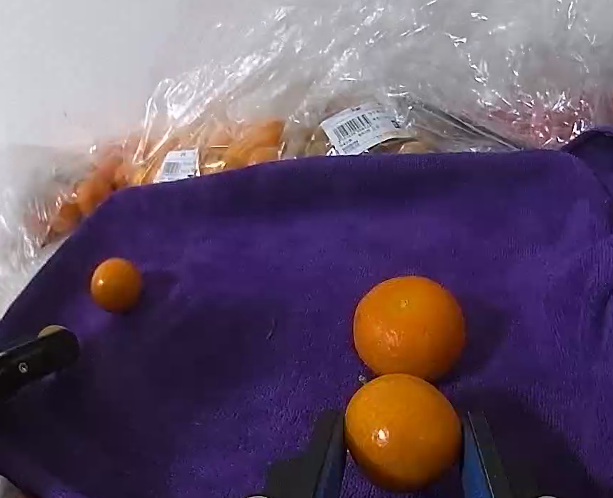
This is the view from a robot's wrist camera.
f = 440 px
Measured from the camera, the farther of the mandarin at (403,431) and the point at (218,49) is the point at (218,49).
Out of the point at (604,336) and the point at (256,196), closest to the camera is the point at (604,336).
The camera is separated from the point at (178,16) by 38.0 cm.
Looking through the camera, the point at (466,34) is about 25.8 cm away.
distance from the mandarin at (403,431) to the point at (218,49) is roughly 36.0 cm
